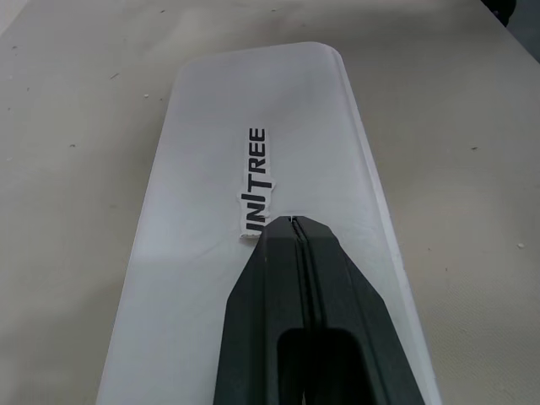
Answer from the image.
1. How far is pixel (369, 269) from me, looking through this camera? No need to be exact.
0.11m
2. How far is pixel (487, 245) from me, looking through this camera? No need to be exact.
0.13m
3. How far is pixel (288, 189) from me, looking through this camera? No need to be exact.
0.11m
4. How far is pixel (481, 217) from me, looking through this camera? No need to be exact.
0.13m
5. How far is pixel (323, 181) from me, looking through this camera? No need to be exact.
0.11m
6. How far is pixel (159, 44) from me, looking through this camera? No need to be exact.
0.25m
